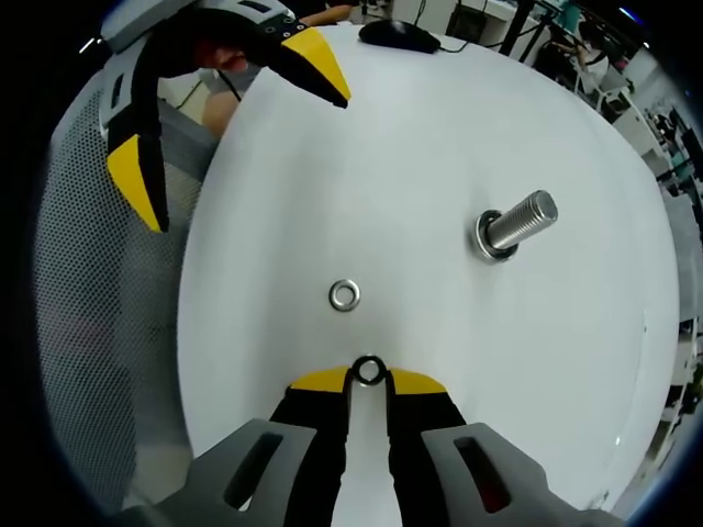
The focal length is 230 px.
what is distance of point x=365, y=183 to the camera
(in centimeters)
15.7 cm
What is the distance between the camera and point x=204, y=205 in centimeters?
15.4 cm
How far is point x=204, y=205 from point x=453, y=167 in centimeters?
20.1 cm
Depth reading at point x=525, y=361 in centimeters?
13.3 cm
